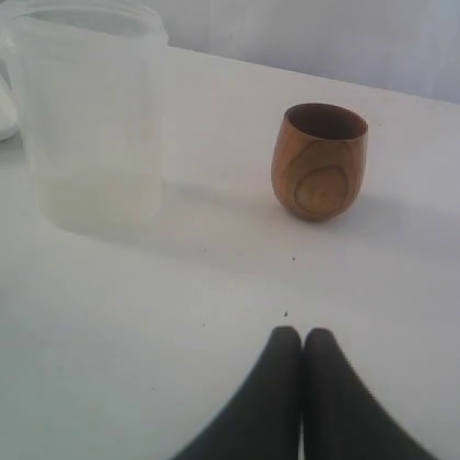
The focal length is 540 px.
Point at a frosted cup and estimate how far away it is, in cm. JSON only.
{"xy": [83, 57], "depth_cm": 30.5}
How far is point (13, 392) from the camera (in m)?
0.28
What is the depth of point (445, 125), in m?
0.65
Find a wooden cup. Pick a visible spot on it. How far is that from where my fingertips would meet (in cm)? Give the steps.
Where the fingertips would meet: at (304, 388), depth ≈ 12.0 cm
Wooden cup: at (318, 163), depth ≈ 39.1 cm
Forward = object depth − fingertip depth = 39.1 − 12.0 = 27.1 cm
Right of the fingertips ≈ 1.4 cm
Down from the fingertips ≈ -8.8 cm
Straight-line distance = √(forward² + right² + down²) = √(27.1² + 1.4² + (-8.8)²) = 28.5 cm
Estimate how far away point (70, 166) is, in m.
0.35
